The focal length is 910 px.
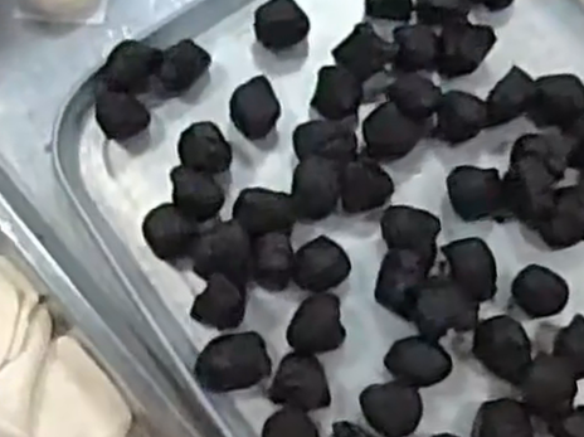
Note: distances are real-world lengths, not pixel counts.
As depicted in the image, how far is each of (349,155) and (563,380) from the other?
0.18 metres

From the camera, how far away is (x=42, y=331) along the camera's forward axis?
54.6cm

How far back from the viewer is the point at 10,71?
0.61m

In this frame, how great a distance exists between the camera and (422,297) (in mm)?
541

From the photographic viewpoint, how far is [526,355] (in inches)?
20.93

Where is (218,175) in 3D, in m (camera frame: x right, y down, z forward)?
(-0.047, -0.027, 0.572)

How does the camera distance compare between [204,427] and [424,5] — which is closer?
[204,427]

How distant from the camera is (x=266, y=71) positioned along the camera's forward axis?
0.61 metres

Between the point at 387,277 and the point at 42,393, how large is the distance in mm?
216

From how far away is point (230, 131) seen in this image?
597 mm

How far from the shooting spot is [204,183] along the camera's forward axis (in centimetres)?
56.8

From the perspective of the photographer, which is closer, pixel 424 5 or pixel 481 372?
pixel 481 372

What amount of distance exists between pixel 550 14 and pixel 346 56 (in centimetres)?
14.9

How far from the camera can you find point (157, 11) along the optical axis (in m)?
0.64

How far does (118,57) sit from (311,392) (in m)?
0.24

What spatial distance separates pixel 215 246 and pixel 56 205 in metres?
0.12

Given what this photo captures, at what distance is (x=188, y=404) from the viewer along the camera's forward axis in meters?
0.54

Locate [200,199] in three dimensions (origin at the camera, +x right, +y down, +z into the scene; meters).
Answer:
(-0.057, -0.012, 0.566)

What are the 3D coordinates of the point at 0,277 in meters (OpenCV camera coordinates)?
(-0.179, 0.036, 0.556)

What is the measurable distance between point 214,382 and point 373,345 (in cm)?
9.8
